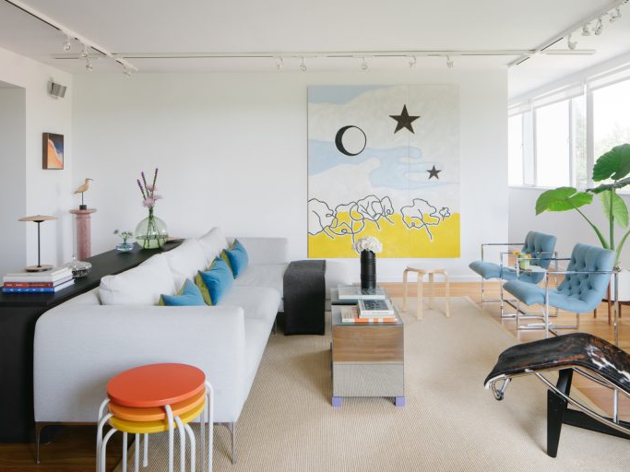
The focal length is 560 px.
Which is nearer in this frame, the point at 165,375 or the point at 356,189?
the point at 165,375

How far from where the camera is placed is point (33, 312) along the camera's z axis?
292 cm

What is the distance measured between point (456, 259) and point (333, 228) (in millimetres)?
1703

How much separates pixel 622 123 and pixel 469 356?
153 inches

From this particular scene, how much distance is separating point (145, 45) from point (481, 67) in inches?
161

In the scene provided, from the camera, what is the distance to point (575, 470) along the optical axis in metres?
2.68

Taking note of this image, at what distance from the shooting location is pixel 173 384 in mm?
2344

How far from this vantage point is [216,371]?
109 inches

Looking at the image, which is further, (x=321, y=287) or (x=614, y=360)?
(x=321, y=287)

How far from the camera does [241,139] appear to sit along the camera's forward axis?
290 inches

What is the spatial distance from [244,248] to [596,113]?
4800mm

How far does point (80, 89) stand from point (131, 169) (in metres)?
1.23

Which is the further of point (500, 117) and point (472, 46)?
point (500, 117)

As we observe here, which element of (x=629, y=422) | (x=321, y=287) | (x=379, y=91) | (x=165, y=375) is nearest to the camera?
(x=165, y=375)

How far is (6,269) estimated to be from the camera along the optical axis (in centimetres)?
636

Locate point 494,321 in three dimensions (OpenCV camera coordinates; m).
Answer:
(1.78, 0.84, 5.50)

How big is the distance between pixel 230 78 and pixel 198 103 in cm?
53

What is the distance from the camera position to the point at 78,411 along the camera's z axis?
2802mm

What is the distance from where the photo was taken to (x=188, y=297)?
3.22 m

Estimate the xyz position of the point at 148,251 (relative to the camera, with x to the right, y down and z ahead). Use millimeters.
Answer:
(-1516, 139, 5114)

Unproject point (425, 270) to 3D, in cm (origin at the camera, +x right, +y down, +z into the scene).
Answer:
(113, 35, 567)

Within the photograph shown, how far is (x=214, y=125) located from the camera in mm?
7358

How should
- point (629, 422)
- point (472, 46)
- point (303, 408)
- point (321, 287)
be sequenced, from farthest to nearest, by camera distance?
point (472, 46) > point (321, 287) > point (303, 408) > point (629, 422)
